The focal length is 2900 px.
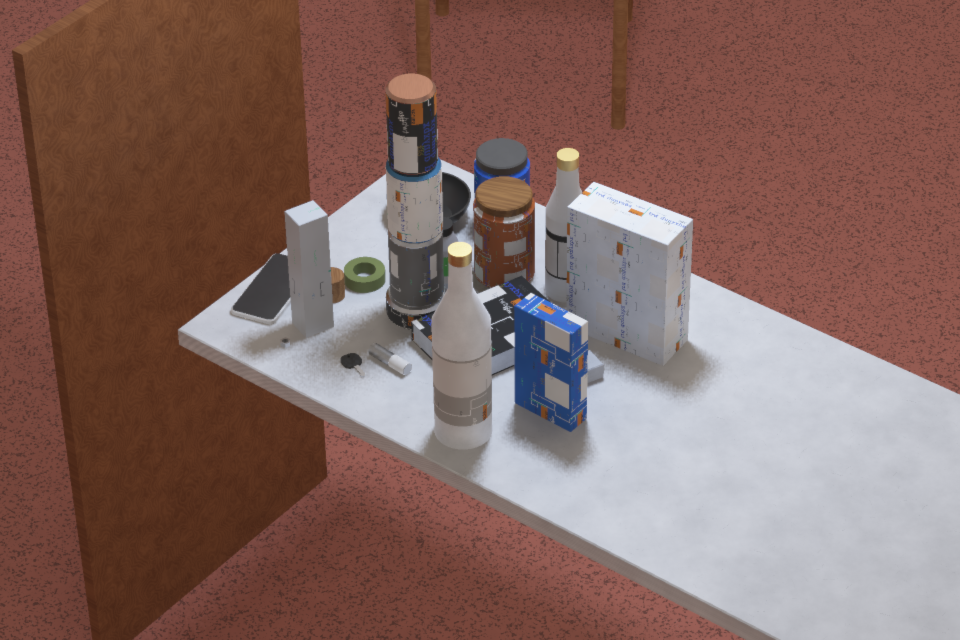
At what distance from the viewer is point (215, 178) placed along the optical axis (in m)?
4.322

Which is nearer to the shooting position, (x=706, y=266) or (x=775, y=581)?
(x=775, y=581)

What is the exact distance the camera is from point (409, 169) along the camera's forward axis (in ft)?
12.502

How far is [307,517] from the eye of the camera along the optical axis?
15.896ft

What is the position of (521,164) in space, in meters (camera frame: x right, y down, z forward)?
(0.058, -0.216, 4.043)

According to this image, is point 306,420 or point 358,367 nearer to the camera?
point 358,367

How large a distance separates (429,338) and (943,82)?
2.200 meters

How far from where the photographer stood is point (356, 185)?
18.248ft

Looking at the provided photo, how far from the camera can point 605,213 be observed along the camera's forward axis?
3832 millimetres

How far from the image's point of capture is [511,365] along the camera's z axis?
3.912 m

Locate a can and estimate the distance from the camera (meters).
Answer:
(415, 204), 3.842 meters

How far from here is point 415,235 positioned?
387.4 centimetres

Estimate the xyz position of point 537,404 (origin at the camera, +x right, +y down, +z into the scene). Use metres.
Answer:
(0.076, 0.111, 3.822)

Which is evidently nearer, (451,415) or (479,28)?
(451,415)

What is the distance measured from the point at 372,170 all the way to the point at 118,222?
4.818 feet

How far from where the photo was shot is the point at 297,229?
3850mm

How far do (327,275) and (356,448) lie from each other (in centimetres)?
109.3

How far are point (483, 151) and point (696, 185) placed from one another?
5.063 ft
